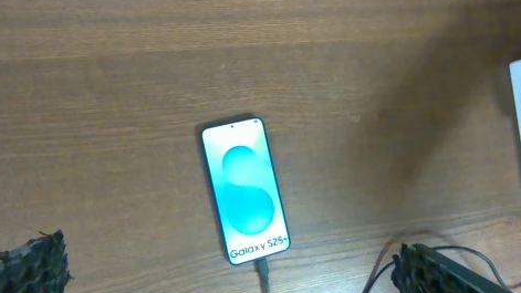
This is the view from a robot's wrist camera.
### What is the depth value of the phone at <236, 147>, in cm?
about 41.2 cm

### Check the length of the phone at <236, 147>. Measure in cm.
about 15.6 cm

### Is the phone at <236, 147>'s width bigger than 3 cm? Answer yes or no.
yes

